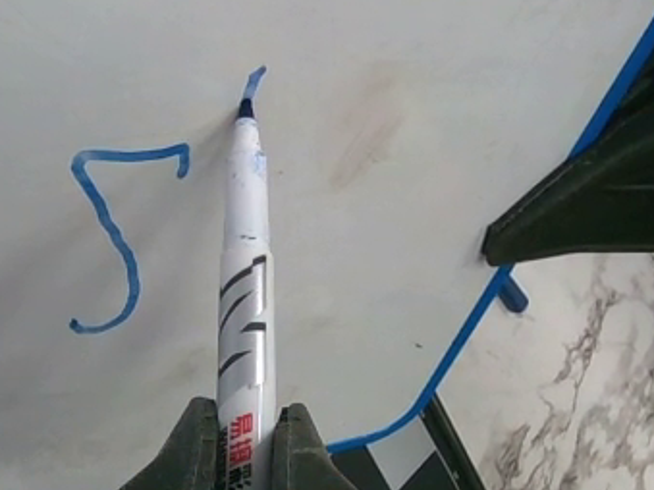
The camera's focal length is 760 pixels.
Please identify which of the spot at pixel (612,58) and the spot at pixel (433,2) is nearest the camera.
spot at pixel (433,2)
Say how far the spot at pixel (641,91) is from the spot at pixel (161,408). Answer in centimetres. Leave out the unit.
16.0
What's the distance to the spot at pixel (76,182) from the camera position? Answer in centimetres. Leave out the unit.
14.6
Which lies at a shorter distance from the camera: the spot at pixel (161,408) or the spot at pixel (178,53)?
spot at pixel (178,53)
